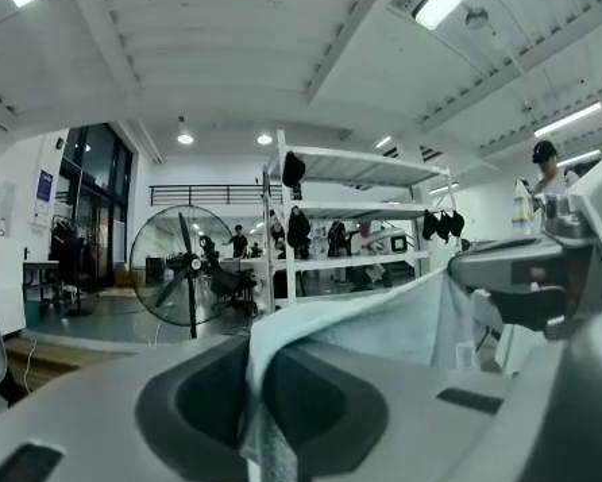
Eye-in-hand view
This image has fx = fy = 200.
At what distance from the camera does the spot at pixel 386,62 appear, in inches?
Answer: approximately 65.7 in
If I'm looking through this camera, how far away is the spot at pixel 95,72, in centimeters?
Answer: approximately 92.1 cm
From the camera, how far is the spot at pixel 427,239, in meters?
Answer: approximately 1.811 m
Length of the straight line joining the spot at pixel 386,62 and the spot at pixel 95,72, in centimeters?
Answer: approximately 287.7 cm
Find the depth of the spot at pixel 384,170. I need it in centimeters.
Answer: approximately 196.5 cm
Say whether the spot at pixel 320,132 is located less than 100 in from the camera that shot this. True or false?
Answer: false
